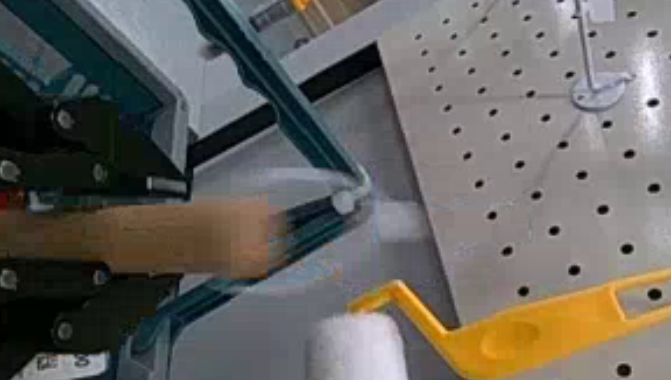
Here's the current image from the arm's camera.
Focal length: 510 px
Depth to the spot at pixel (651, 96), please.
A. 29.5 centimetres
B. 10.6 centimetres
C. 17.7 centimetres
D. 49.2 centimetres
A
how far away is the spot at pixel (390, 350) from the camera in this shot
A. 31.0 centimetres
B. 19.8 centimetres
B
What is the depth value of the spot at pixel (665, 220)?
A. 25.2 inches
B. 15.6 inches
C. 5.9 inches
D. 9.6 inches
D
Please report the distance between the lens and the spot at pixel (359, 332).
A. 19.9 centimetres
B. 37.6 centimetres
A
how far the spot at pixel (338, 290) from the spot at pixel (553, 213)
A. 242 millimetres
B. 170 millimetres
B
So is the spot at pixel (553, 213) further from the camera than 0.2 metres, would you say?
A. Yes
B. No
A
